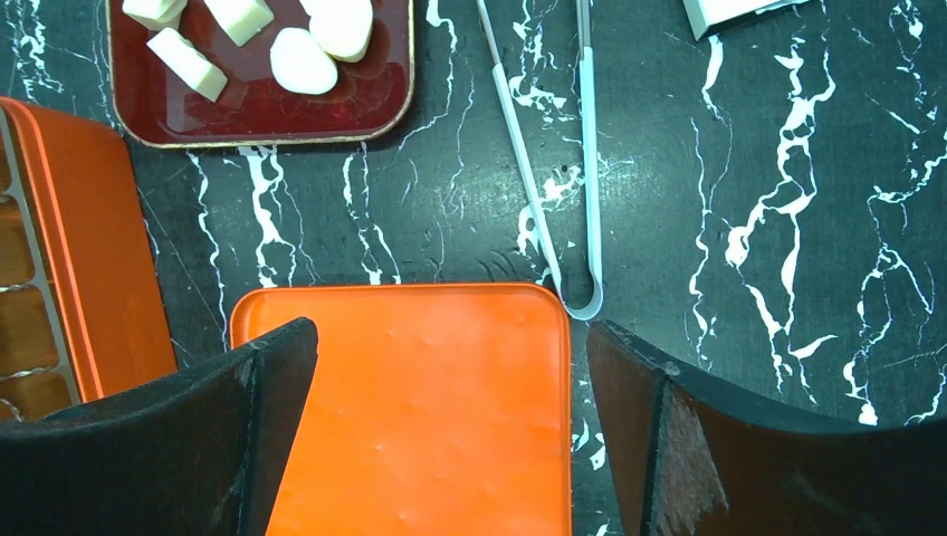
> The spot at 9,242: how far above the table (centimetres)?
about 5.6 centimetres
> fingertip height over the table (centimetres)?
about 11.7 centimetres
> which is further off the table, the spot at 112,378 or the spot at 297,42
the spot at 112,378
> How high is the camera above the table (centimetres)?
about 26.3 centimetres
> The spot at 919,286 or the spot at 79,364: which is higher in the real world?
the spot at 79,364
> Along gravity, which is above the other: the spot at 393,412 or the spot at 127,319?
the spot at 127,319
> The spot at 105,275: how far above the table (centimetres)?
about 3.6 centimetres
